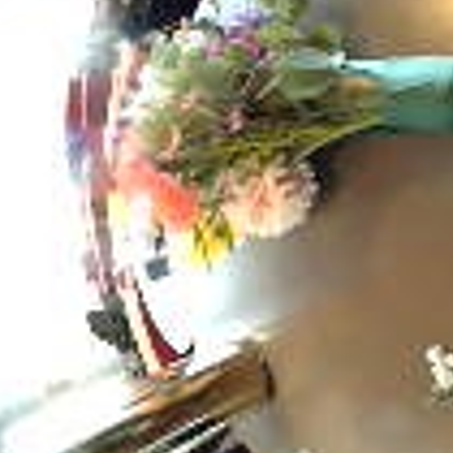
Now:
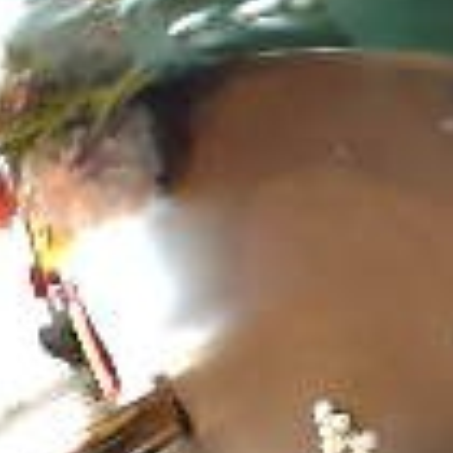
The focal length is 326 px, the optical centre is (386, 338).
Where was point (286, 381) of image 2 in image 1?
[391, 342]
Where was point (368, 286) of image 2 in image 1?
out of view
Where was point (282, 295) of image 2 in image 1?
[405, 258]
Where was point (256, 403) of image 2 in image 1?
[357, 358]
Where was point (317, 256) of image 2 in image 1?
[443, 226]
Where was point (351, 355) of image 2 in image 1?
out of view
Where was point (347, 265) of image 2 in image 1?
out of view
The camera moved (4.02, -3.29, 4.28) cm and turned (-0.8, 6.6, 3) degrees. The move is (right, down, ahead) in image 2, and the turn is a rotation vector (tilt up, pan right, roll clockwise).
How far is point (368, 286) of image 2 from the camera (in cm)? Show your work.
Match in image 1: out of view, so can't triangulate
Depth by eye ≈ 13.8 cm
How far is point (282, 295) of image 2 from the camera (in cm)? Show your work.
Match in image 1: (405, 258)
Lens distortion: small
With the camera's turn undone = (405, 258) rotated by (0.8, -6.6, -3) degrees = (363, 253)
Parallax in x = 363 − 282 = 81 px
Pixels from centre = 363 − 386 = -23 px
Depth = (focal length × move right − pixels from centre × move ahead) / parallax = (326 × 4.02 − (-23) × 4.28) / 81 = (1310.52 − (-98.44)) / 81 = 1408.96 / 81 = 17.4 cm
